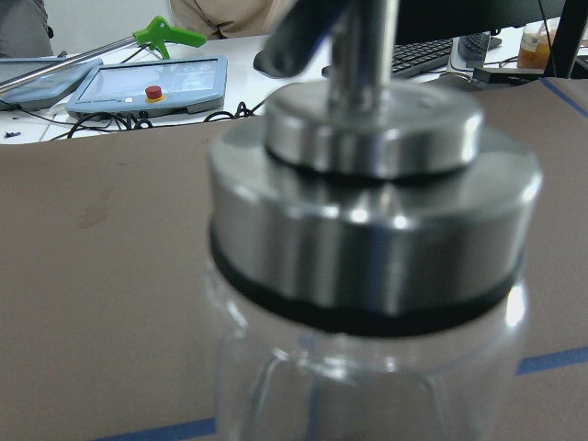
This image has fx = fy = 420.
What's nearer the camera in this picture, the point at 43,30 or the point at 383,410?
The point at 383,410

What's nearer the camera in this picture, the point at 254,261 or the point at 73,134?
The point at 254,261

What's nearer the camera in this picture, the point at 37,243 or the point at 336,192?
The point at 336,192

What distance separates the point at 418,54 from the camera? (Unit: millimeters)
About 934 mm

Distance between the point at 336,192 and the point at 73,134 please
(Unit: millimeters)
About 655 mm

